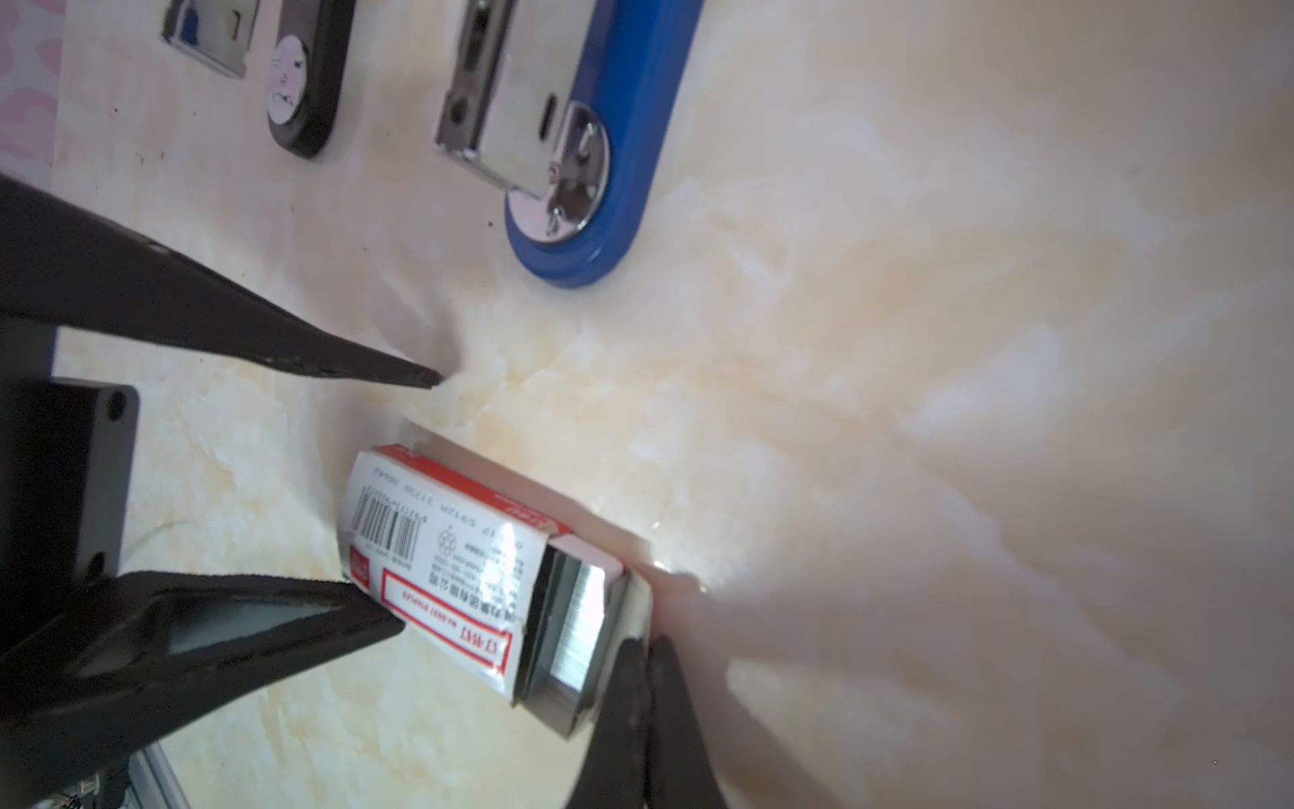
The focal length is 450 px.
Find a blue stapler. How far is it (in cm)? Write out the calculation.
Location: (568, 74)
Endpoints: (448, 91), (659, 151)
Span in pixels = √((659 - 448)² + (151 - 91)²) = 219 px
Real span ≈ 4.2 cm
Depth = focal length · real span / span in pixels = 450 · 4.2 / 219 = 8.6 cm
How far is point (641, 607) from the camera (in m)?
0.099
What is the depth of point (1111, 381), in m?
0.064
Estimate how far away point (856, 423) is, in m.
0.080
